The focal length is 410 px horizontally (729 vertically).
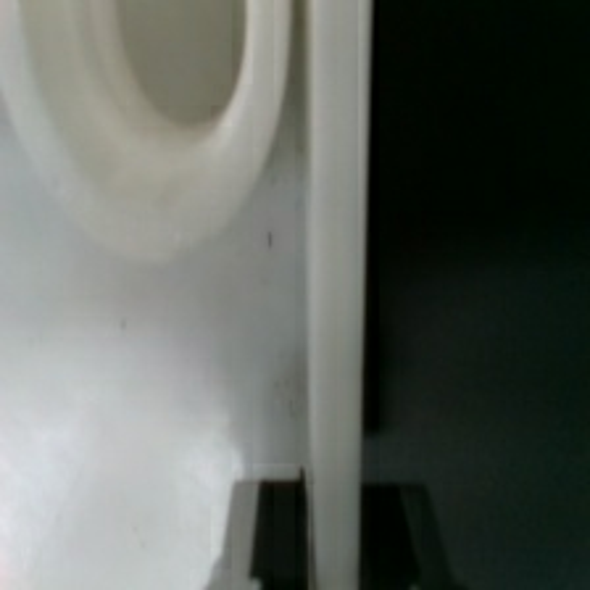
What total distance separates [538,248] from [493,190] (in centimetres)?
1.3

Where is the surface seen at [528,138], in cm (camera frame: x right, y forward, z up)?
(4.7, 8.7, 1.8)

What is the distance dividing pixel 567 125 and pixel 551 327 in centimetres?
2.6

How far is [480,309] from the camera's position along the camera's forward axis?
0.309 feet

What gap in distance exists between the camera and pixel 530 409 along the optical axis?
10.0 centimetres

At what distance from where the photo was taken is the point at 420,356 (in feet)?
0.315

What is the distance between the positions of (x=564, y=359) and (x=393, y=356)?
0.132 ft

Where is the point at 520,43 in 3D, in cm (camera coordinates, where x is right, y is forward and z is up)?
(4.4, 8.3, 2.8)

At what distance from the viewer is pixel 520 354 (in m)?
0.097

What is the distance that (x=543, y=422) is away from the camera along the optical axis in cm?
10.1

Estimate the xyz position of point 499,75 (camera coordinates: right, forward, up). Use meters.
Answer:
(0.040, 0.084, 0.024)

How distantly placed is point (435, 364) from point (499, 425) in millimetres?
19

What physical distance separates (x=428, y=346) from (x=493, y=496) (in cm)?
3.0

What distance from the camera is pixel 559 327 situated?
0.313 ft

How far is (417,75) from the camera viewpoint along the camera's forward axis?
8.3 centimetres

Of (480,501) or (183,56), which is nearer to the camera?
(183,56)

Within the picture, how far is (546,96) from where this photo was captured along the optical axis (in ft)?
0.279

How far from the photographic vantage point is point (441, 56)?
8.3cm

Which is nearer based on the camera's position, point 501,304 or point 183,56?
point 183,56

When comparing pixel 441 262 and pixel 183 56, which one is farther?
pixel 441 262
